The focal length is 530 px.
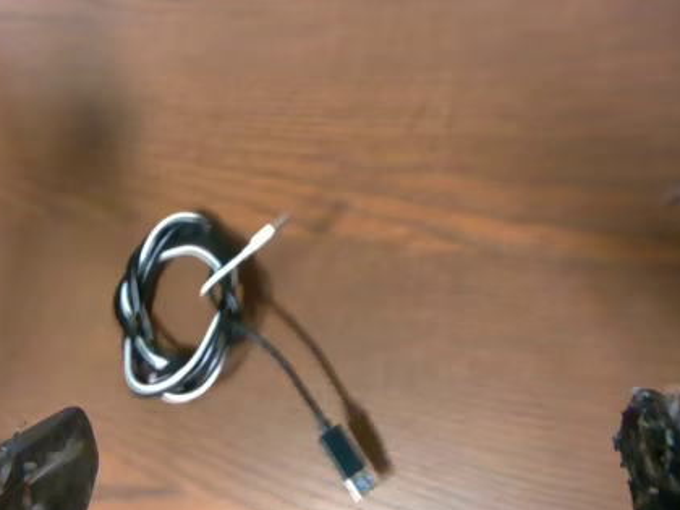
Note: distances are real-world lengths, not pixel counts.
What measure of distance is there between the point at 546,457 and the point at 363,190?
0.640 ft

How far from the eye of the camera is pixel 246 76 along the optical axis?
1.400ft

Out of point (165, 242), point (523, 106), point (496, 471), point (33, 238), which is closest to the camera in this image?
point (496, 471)

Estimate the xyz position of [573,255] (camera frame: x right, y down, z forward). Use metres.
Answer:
(0.131, 0.000, 0.293)

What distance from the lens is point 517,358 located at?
28.9cm

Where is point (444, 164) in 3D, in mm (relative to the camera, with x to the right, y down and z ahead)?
(67, -58, 339)

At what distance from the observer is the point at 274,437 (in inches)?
12.92

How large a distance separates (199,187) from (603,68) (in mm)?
291

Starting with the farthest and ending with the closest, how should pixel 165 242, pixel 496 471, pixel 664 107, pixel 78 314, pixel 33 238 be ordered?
pixel 33 238
pixel 78 314
pixel 165 242
pixel 664 107
pixel 496 471

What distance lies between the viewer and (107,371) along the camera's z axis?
15.46 inches

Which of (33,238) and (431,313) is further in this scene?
(33,238)

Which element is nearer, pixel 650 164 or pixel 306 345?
pixel 650 164

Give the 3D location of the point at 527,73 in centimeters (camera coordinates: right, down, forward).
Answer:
(12.0, -11.6, 33.6)

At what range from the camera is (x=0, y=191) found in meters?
0.505

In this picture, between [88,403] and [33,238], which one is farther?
[33,238]

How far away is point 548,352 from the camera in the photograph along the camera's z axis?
0.284m

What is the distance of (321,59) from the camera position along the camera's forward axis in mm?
403

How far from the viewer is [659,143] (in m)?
0.293

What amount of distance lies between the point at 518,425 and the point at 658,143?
6.92 inches

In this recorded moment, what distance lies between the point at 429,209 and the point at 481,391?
115 mm

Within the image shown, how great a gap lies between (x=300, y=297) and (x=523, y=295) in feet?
0.463

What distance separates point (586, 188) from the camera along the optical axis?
301mm
